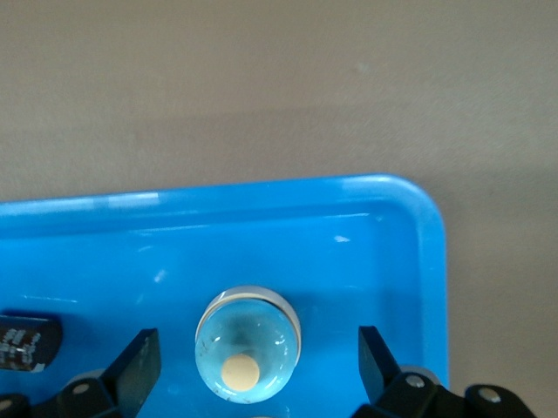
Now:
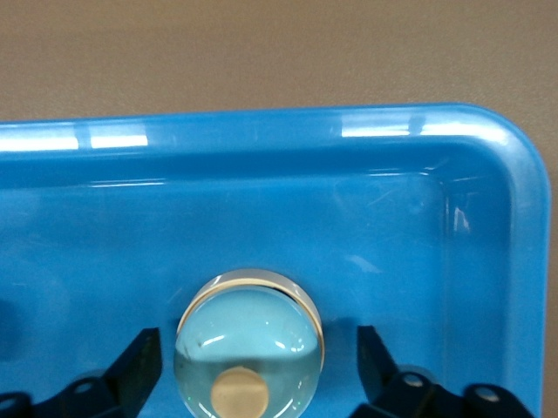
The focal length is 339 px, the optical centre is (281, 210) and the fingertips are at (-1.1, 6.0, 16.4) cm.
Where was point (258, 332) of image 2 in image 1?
[252, 331]
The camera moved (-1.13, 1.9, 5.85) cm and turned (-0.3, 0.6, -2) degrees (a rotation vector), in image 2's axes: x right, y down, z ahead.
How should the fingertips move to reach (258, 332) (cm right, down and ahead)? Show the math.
Same point in image 1: (252, 331)
Lens distortion: small, but the shift is too small to rely on once the turn is undone
Depth by eye ≈ 12.0 cm
Right of the camera = (x - centre x) × depth / focal length = (258 - 281) × 12.0 / 339 = -0.8 cm
Down from the camera = (y - centre y) × depth / focal length = (332 - 210) × 12.0 / 339 = 4.3 cm
Offset = (right, down, depth) - fingertips = (-0.8, 4.3, 12.0) - (-1.1, 6.0, 16.4) = (0.3, -1.7, -4.4) cm
Would the fingertips close on that exact spot? no
